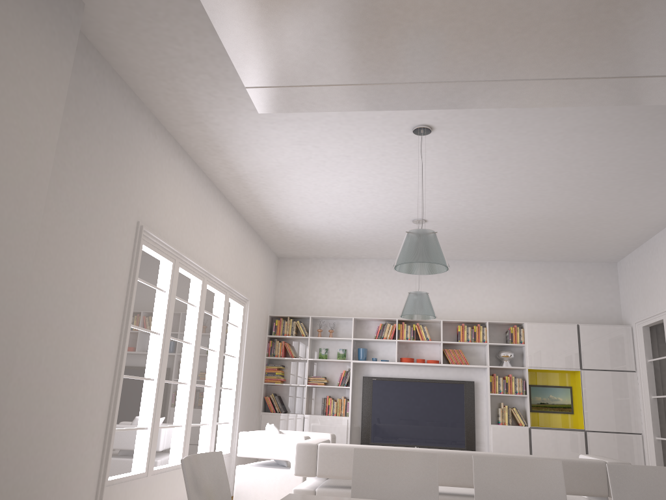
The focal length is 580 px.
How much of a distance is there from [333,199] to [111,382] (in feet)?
11.1

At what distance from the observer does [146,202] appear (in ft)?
16.0

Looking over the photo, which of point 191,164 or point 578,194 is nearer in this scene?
point 191,164

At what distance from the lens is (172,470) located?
18.0 feet

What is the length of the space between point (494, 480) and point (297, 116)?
10.4ft

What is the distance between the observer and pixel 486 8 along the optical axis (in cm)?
323

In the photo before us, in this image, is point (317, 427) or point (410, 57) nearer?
point (410, 57)

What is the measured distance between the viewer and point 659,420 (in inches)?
297

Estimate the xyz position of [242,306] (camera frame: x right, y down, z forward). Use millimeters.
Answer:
(-1216, 924, 7726)

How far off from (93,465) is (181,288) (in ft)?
6.56

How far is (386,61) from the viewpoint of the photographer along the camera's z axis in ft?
12.4

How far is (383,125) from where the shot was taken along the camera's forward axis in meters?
4.99

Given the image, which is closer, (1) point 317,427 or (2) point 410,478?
(2) point 410,478

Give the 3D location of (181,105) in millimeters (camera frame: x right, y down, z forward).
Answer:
(-1267, -1106, 4833)

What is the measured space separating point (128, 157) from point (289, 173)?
6.37 ft

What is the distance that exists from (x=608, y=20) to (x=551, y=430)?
6324 mm

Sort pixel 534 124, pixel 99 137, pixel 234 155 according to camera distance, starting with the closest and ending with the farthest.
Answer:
pixel 99 137 < pixel 534 124 < pixel 234 155

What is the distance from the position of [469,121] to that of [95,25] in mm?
2936

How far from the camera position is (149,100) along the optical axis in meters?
4.77

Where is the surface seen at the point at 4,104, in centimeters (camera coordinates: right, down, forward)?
(-167, -68, 293)

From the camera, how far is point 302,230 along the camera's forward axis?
8121 millimetres

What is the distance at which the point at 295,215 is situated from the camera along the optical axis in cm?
749

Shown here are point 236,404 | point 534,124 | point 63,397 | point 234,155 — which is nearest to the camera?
point 63,397
